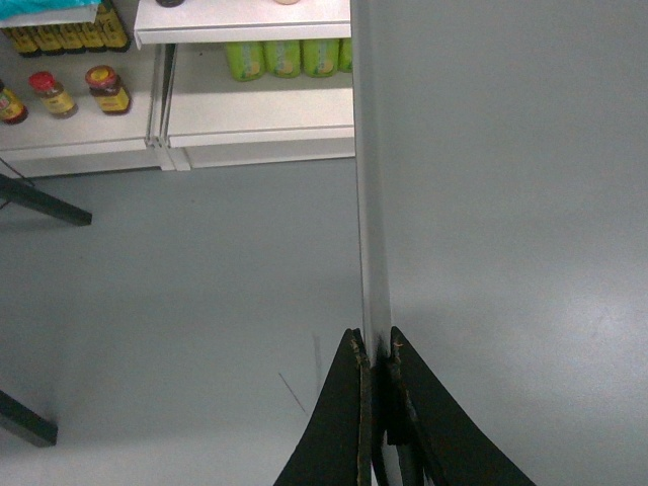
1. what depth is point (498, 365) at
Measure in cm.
10.2 cm
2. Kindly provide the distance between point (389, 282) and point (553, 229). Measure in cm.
5.0 cm
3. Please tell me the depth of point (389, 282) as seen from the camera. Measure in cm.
13.4 cm
